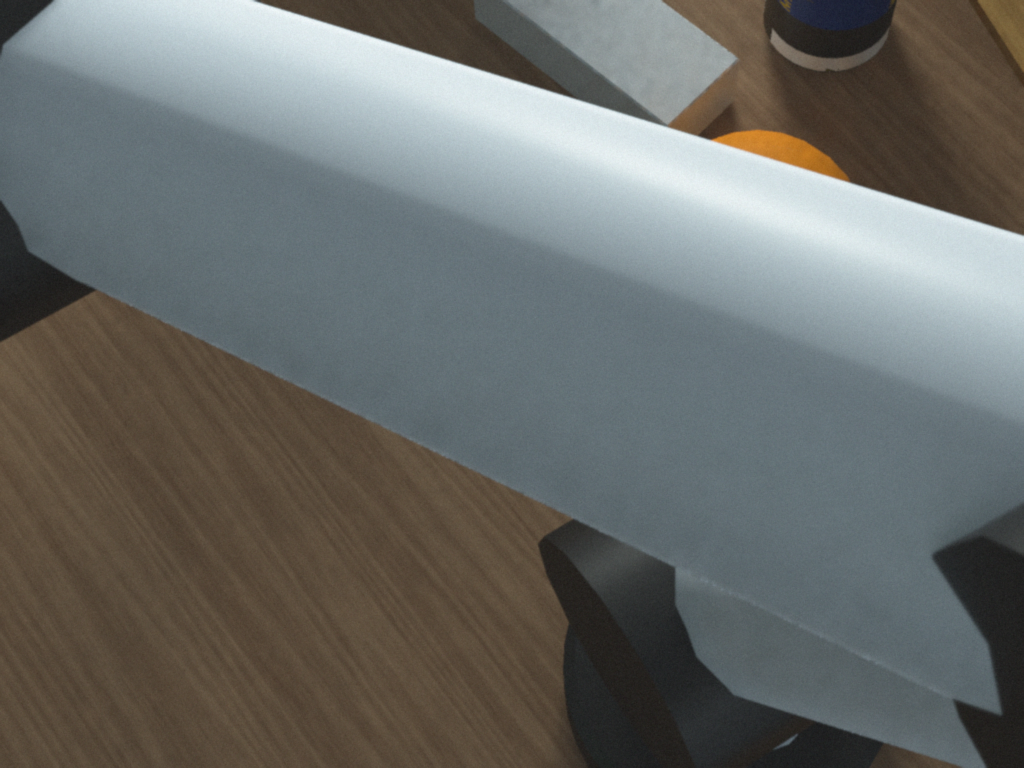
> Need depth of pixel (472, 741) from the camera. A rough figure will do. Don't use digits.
sixty-four centimetres
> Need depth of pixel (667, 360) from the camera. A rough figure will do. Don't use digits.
twenty-six centimetres
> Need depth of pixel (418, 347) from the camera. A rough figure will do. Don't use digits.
twenty-nine centimetres
